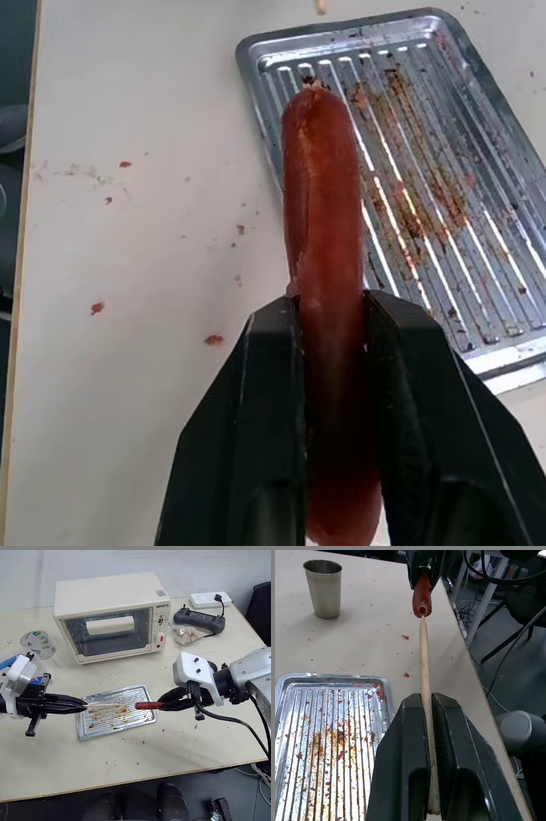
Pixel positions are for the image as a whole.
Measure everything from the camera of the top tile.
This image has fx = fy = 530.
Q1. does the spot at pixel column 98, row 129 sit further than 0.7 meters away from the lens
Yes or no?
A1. no

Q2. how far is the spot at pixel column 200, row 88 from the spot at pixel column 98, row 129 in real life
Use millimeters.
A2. roughly 59 millimeters

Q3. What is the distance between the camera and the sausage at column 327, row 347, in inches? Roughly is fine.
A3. Roughly 3 inches from the viewpoint.

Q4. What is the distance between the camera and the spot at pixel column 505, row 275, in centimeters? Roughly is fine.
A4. Roughly 25 centimeters from the viewpoint.

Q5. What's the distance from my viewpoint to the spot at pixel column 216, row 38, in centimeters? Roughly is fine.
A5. It's roughly 31 centimeters from the lens.

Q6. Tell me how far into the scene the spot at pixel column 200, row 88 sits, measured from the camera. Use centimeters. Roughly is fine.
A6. Depth: 29 centimeters.

